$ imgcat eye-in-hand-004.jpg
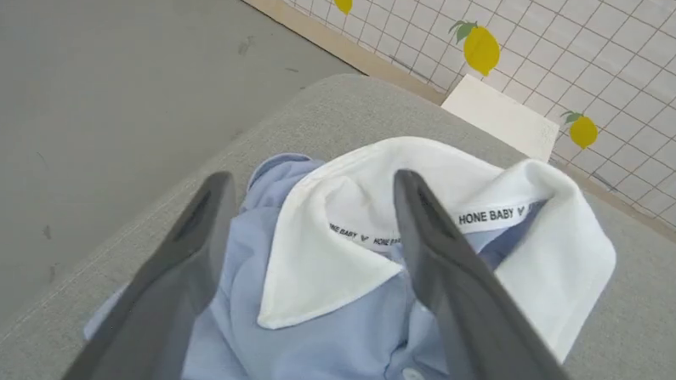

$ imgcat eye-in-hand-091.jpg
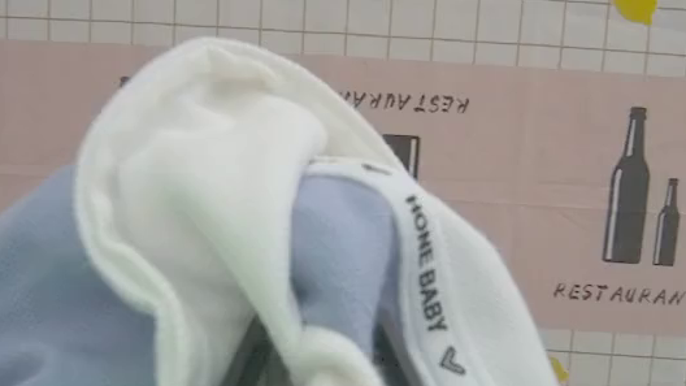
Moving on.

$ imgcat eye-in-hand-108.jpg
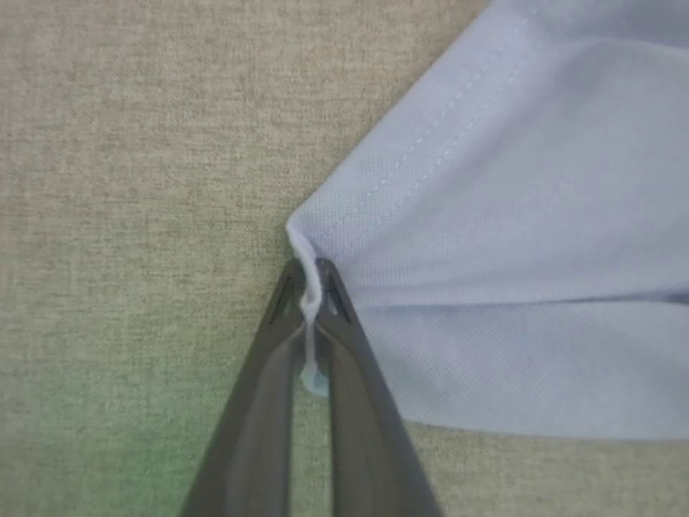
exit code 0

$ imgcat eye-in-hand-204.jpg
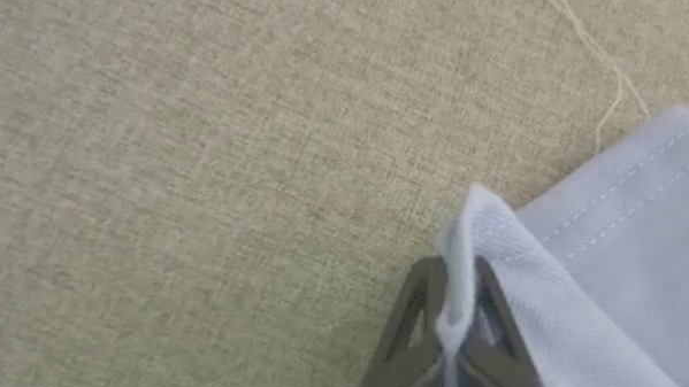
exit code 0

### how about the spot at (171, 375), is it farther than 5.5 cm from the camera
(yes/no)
yes

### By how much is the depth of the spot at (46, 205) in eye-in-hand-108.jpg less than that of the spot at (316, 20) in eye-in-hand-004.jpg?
96.6 cm

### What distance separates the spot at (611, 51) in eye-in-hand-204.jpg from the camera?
15.8 cm

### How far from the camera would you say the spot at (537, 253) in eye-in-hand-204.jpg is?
11.1 cm

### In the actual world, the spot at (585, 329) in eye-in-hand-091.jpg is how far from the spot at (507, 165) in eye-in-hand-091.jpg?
22.5 cm

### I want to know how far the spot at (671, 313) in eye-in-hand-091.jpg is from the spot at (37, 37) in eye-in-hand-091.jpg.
83.2 cm

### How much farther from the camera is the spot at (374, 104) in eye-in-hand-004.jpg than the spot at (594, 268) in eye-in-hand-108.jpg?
34.7 cm

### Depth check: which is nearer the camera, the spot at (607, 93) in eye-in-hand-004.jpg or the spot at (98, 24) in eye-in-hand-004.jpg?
the spot at (607, 93) in eye-in-hand-004.jpg

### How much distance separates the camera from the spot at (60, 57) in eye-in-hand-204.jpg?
13.7 cm

